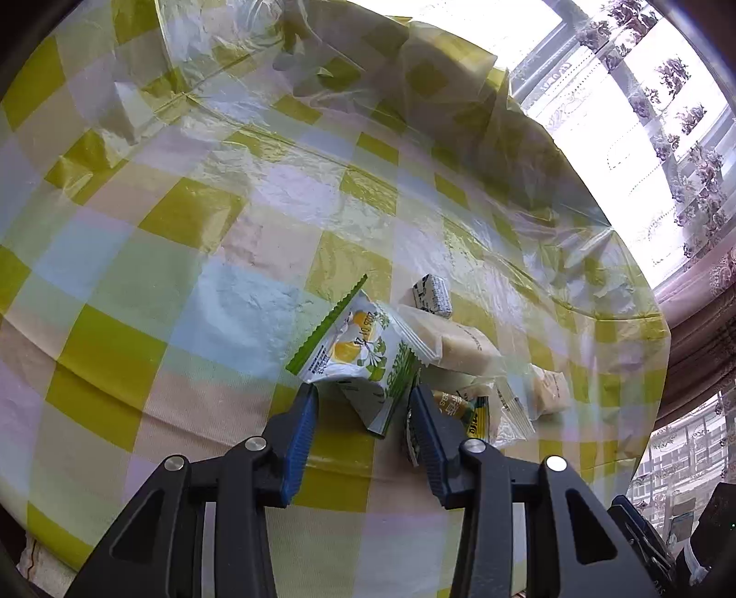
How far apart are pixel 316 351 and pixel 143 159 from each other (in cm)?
19.9

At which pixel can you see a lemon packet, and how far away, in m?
[354,350], 0.109 m

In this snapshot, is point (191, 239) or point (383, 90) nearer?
point (191, 239)

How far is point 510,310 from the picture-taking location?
0.264m

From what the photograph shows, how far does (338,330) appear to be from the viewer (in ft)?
0.364

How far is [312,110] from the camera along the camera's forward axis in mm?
280

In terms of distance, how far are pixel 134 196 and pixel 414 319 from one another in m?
0.195

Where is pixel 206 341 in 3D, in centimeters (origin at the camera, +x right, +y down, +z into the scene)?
(-7.4, 1.1, 12.0)

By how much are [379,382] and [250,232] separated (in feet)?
0.390

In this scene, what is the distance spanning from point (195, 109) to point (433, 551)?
38.9cm

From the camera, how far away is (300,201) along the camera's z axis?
191 mm

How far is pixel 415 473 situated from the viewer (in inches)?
5.41

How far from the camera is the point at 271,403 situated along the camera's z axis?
122 millimetres

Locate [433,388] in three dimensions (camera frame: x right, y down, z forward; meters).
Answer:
(0.042, 0.042, 0.162)

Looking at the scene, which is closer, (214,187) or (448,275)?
(214,187)

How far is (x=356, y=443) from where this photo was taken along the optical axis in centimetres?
13.2

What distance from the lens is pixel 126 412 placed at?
0.283 feet

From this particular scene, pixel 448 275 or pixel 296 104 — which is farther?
pixel 296 104
